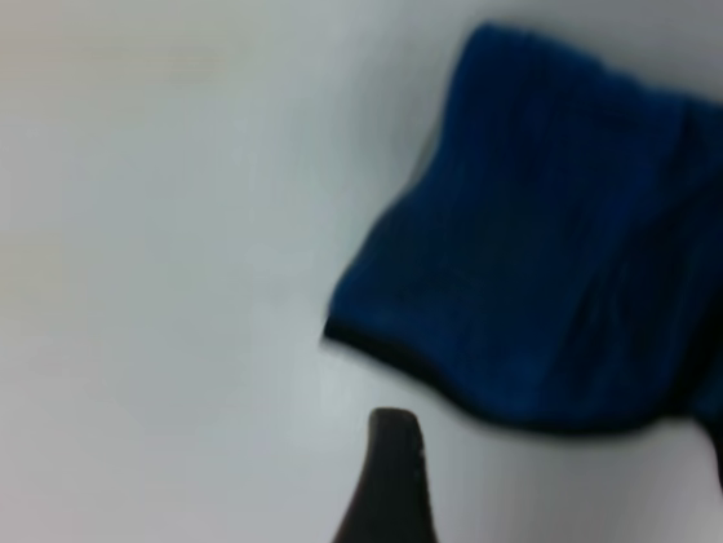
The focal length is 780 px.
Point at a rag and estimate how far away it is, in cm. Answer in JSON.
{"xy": [542, 269], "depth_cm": 21.8}
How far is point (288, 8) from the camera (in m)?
0.20
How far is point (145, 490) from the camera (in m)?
0.27
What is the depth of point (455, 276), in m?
0.22
